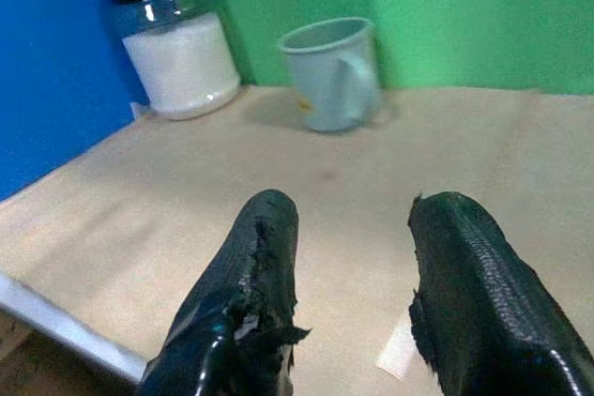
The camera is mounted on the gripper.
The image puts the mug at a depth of 34.9 centimetres.
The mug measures 7.1 centimetres across.
